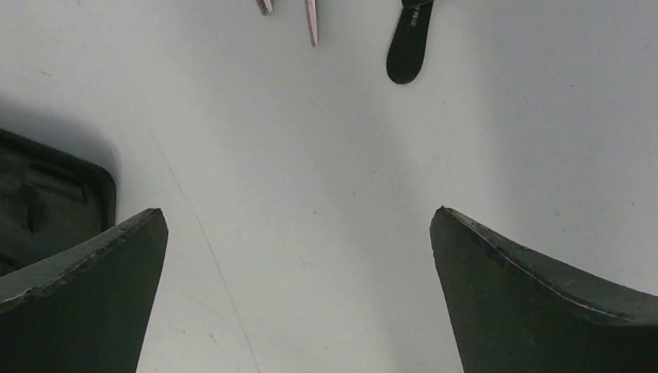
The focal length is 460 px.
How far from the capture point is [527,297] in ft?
0.298

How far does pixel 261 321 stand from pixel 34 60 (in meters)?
0.273

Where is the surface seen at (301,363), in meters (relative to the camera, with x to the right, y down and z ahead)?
(-0.021, 0.131, 0.345)

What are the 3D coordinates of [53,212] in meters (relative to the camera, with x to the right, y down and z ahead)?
(-0.225, 0.021, 0.359)

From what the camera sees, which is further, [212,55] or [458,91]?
[212,55]

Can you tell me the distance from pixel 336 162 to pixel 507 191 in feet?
0.344

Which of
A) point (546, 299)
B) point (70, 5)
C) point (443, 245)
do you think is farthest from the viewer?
point (70, 5)

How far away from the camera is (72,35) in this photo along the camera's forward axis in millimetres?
331

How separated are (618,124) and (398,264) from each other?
150 millimetres

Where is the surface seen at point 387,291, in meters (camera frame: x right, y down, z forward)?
(0.038, 0.070, 0.314)

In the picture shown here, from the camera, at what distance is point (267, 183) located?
31.8cm

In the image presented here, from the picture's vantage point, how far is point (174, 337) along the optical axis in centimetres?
37.1

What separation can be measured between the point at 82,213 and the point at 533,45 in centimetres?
33.8

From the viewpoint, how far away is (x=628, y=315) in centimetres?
6.8

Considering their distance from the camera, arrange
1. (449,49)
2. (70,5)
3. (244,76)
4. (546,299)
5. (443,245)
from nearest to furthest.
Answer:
(546,299) < (443,245) < (449,49) < (244,76) < (70,5)

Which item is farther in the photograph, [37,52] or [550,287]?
[37,52]

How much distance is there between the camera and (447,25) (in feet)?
0.871

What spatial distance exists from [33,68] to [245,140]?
0.193m

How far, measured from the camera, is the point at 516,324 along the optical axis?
9.5 cm

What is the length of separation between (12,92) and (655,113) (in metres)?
0.450

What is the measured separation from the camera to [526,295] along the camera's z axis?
0.091 m

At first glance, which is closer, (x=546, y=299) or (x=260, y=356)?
(x=546, y=299)

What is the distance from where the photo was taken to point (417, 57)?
10.70 inches
